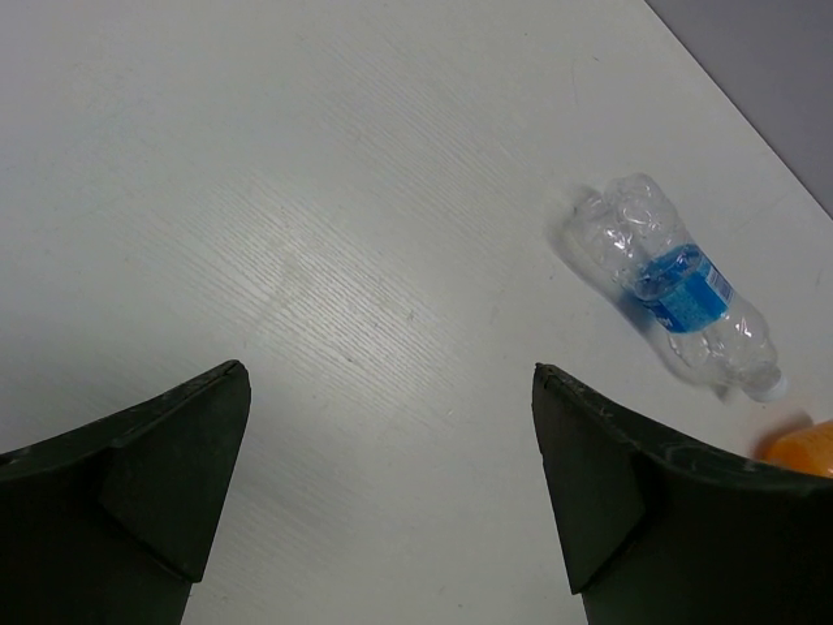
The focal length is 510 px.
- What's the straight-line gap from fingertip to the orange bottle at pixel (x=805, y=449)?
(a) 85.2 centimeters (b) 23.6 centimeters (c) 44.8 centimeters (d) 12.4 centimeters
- c
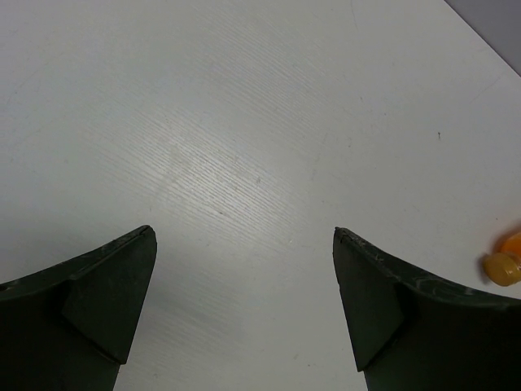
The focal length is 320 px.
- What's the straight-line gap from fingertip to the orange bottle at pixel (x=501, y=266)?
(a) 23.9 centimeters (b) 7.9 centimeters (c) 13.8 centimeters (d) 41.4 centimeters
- d
